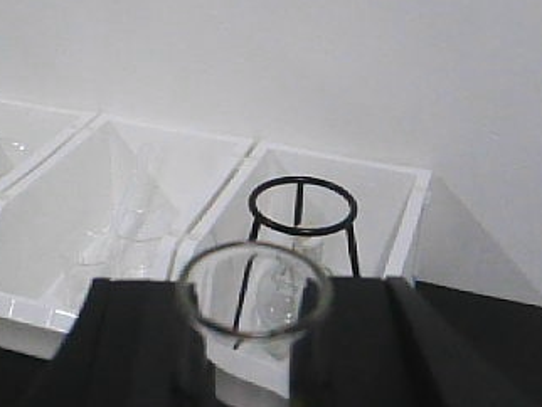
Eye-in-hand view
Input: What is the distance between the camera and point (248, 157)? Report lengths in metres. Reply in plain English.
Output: Looking through the camera, point (248, 157) is about 0.727 meters away.
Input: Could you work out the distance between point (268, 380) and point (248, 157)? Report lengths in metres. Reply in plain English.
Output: The distance of point (268, 380) from point (248, 157) is about 0.631 meters.
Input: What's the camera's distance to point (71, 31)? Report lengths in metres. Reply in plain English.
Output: The range from the camera to point (71, 31) is 0.756 meters.
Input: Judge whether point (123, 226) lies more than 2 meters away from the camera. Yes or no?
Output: no
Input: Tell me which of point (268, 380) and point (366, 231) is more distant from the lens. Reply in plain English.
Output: Comparing how far point (268, 380) and point (366, 231) are from the camera, the farther is point (366, 231).
